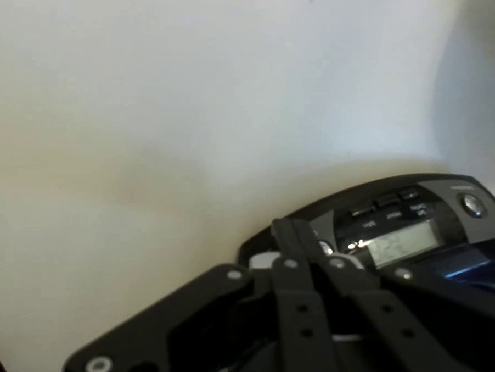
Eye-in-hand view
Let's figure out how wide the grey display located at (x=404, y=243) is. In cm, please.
1.2

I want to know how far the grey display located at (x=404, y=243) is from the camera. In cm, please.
18.1

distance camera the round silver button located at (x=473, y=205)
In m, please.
0.193

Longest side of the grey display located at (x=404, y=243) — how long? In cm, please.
3.2

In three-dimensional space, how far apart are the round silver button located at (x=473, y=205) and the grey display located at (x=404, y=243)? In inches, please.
1.7

